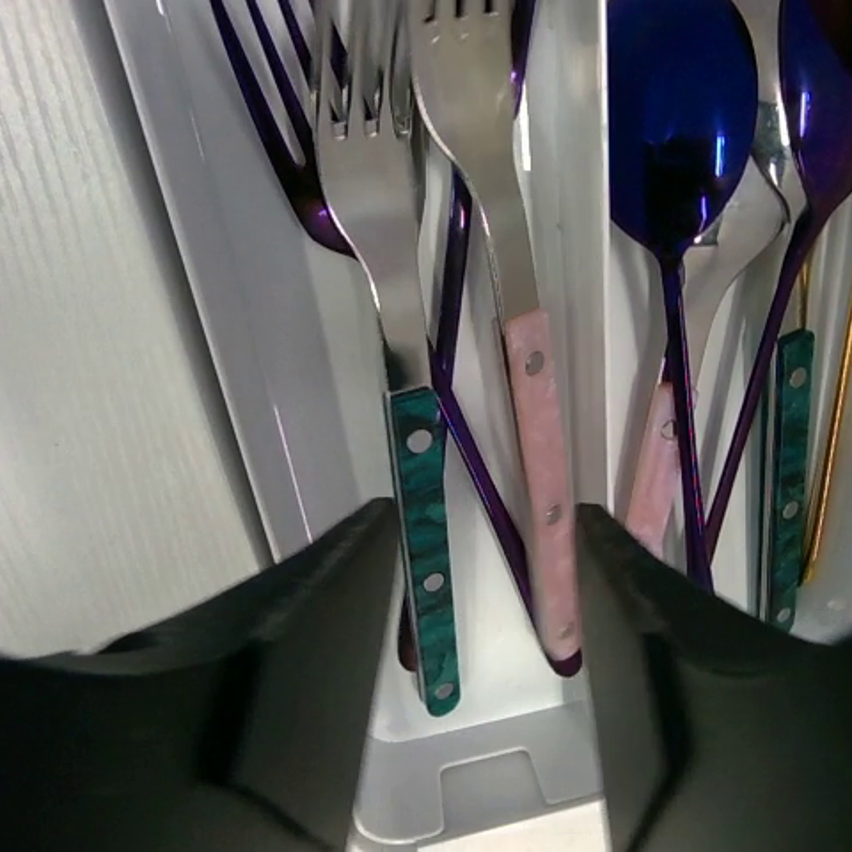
Looking down from my wrist, is the blue spoon at pixel (682, 57) off to my left?
1. No
2. Yes
1
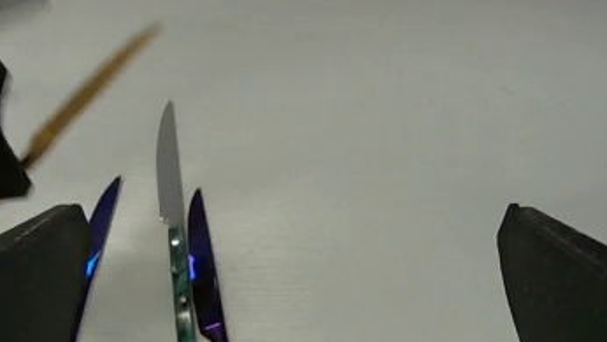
Looking down from my wrist, is the teal-handled silver knife at pixel (167, 169) off to my left?
1. Yes
2. No
1
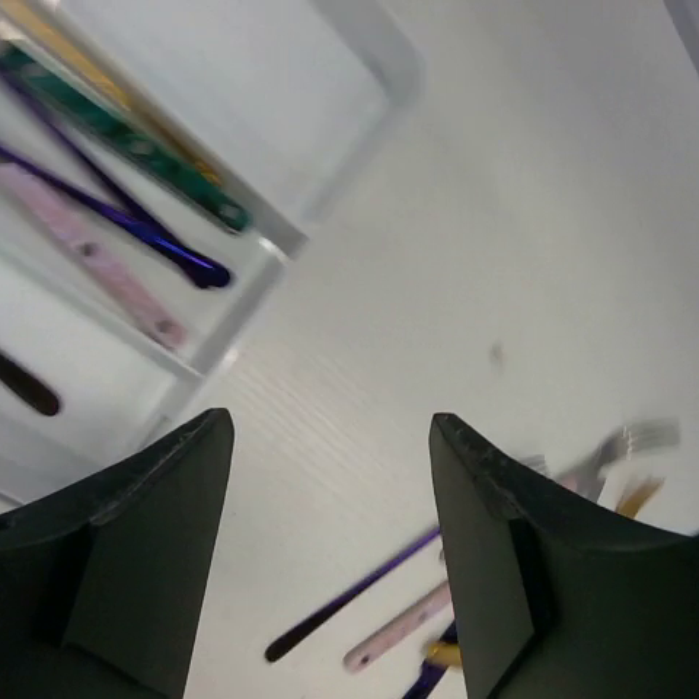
Looking down from my wrist, is the slim purple utensil at pixel (289, 640) off to my left?
1. No
2. Yes
2
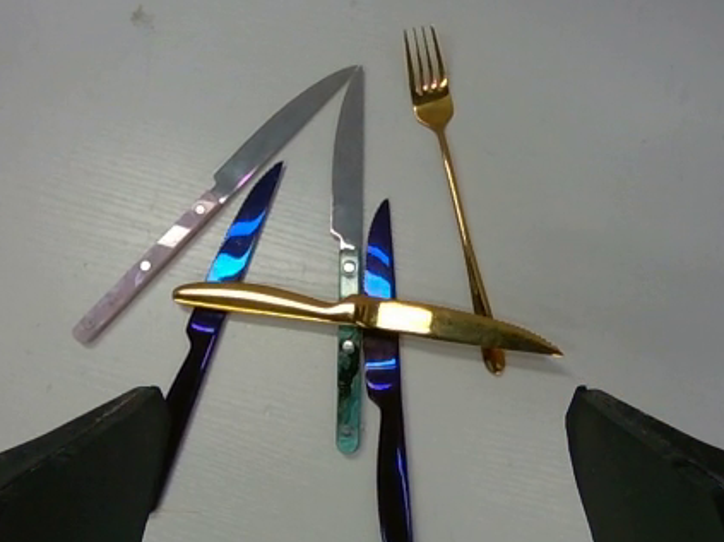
Looking down from my wrist, is the gold fork off to my left?
1. No
2. Yes
1
